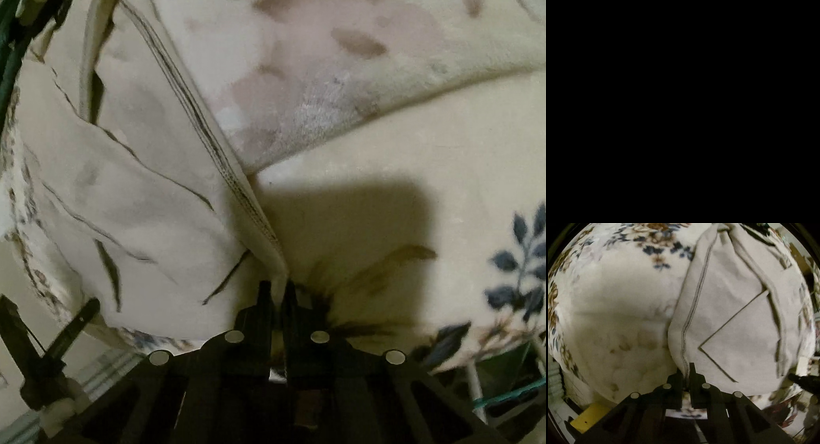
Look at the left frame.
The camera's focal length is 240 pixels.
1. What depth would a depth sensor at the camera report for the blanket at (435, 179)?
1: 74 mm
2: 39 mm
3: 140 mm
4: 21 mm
1
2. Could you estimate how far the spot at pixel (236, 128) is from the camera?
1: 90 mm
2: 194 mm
1
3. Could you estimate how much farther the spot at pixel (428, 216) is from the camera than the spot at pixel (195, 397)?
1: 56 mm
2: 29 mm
2
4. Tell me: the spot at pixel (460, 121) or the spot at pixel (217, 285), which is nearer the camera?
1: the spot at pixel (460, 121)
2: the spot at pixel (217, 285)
1
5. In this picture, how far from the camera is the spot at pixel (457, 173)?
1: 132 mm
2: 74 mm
2
